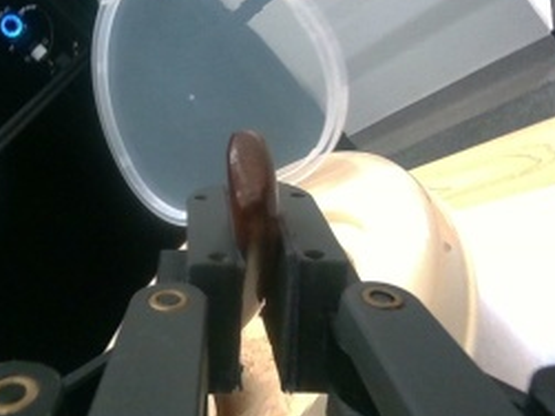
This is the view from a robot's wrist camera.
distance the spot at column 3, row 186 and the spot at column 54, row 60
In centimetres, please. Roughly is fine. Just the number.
42
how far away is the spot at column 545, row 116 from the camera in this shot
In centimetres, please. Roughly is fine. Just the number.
148
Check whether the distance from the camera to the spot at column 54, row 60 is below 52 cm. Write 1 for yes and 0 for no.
0
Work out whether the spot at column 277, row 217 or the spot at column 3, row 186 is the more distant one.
spot at column 3, row 186
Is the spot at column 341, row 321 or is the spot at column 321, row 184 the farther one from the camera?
spot at column 321, row 184
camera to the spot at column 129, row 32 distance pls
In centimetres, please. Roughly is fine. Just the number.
24
